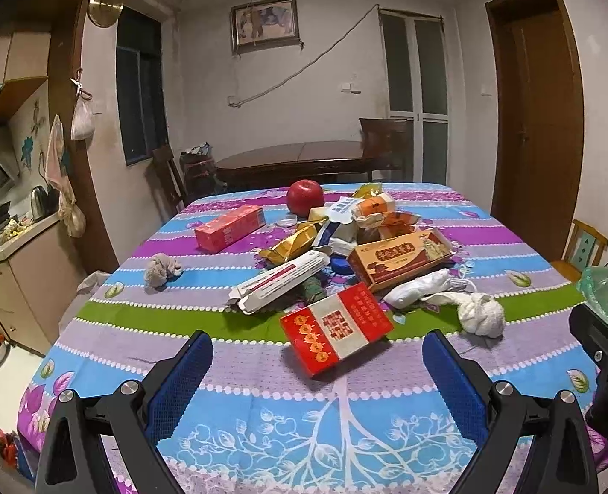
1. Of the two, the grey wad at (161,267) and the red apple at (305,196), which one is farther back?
My answer is the red apple.
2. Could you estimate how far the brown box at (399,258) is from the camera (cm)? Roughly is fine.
Looks like 30 cm.
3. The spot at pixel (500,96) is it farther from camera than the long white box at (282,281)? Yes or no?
Yes.
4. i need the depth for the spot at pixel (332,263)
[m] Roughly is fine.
Depth: 0.35 m.
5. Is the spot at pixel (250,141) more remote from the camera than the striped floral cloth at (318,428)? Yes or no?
Yes.
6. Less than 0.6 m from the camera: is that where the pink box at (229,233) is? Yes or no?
Yes.
